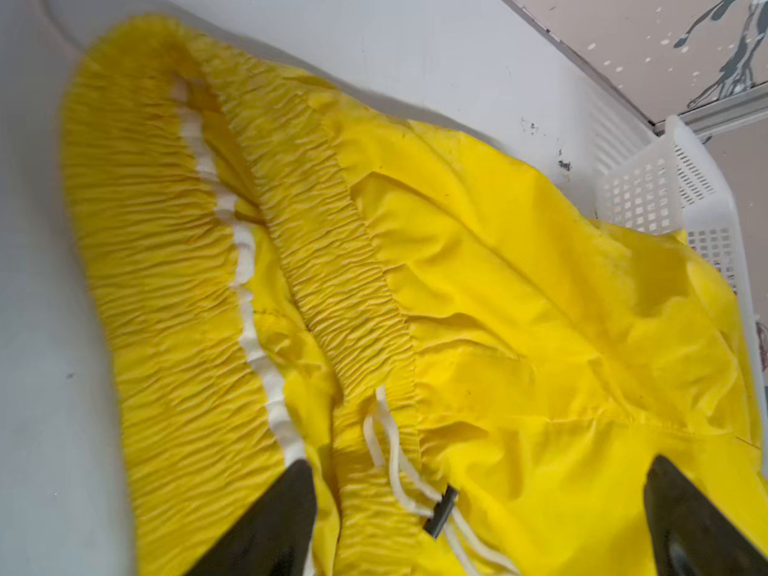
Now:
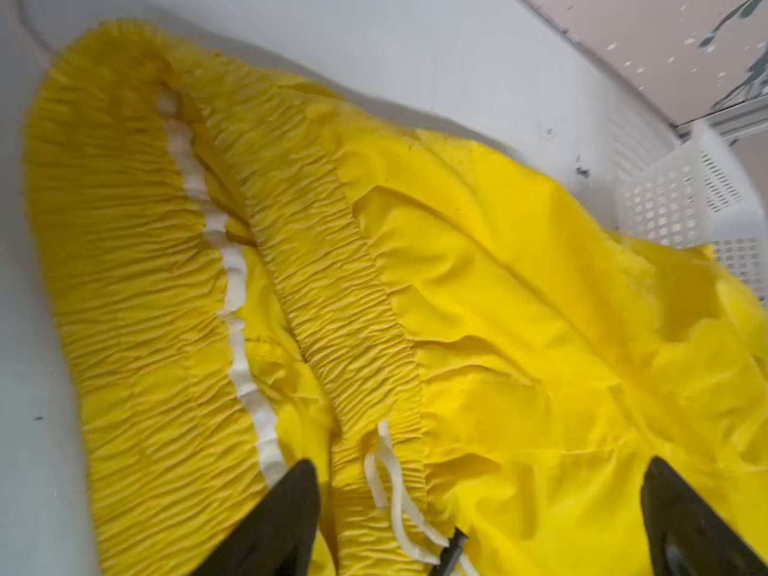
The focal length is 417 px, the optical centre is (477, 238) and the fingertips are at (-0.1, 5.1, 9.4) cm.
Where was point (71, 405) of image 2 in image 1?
[101, 363]
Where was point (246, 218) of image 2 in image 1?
[255, 198]
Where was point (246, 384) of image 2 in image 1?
[255, 350]
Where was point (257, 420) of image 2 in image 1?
[266, 383]
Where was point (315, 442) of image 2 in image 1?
[318, 406]
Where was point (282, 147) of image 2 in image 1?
[287, 132]
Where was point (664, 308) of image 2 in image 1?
[638, 288]
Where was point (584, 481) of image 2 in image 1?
[566, 446]
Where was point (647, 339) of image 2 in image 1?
[623, 315]
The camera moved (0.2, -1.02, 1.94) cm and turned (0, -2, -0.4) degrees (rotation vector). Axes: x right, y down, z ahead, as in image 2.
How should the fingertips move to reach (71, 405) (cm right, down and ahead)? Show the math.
Match in image 1: (101, 363)
Lens distortion: small
Without the rotation = (101, 363) rotated by (0, 2, 0.4) degrees = (126, 357)
Disparity in x = 126 - 71 = 55 px
Pixels from centre = 126 - 477 = -351 px
Depth = (focal length * move right - pixels from centre * move ahead) / disparity = (417 * 0.2 - (-351) * 1.94) / 55 = (83.4 - (-680.94)) / 55 = 764.34 / 55 = 13.9 cm
Right of the camera ≈ -13.6 cm
Down from the camera ≈ 5.2 cm
From the fingertips = (right, down, depth) - fingertips = (-13.6, 5.2, 13.9) - (-0.1, 5.1, 9.4) = (-13.5, 0.1, 4.5) cm
Between the fingers? no
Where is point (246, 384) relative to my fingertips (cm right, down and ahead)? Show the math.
Match in image 1: (255, 350)
Lens distortion: small
Without the rotation = (255, 350) rotated by (0, 2, 0.4) degrees = (273, 347)
Disparity in y = 347 - 384 = -37 px
Pixels from centre = 347 - 238 = 109 px
Depth = (focal length * move down - pixels from centre * move ahead) / disparity = (417 * (-1.02) - 109 * 1.94) / (-37) = (-425.34 - 211.46) / (-37) = -636.8 / (-37) = 17.2 cm
Right of the camera ≈ -9.6 cm
Down from the camera ≈ 5.6 cm
From the fingertips = (right, down, depth) - fingertips = (-9.6, 5.6, 17.2) - (-0.1, 5.1, 9.4) = (-9.5, 0.5, 7.8) cm
Between the fingers? no
